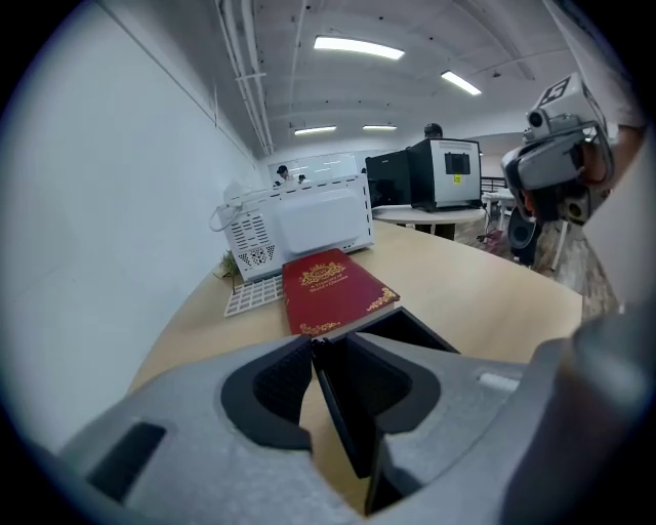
Seen from the camera, the spot at column 302, row 134 lies at a depth of 417.8 centimetres.
Seen from the camera, the red book located at column 334, row 292 lies at a depth of 28.4 centimetres.
Seen from the camera, the white grid mat located at column 255, row 294 lies at a depth of 41.2 centimetres.
Seen from the camera, the white microwave-like box located at column 309, row 220 lies at a depth of 42.1 centimetres.
Seen from the camera, the spot at column 317, row 318 lies at a depth of 23.3 centimetres.
Seen from the camera, the spot at column 301, row 147 lies at a depth of 437.8 centimetres.
Of the spot at column 238, row 145 and the spot at column 435, row 298, the camera is closer to the spot at column 435, row 298.
The white grid mat located at column 255, row 294 lies at a distance from the red book located at column 334, row 292 of about 25.6 centimetres.
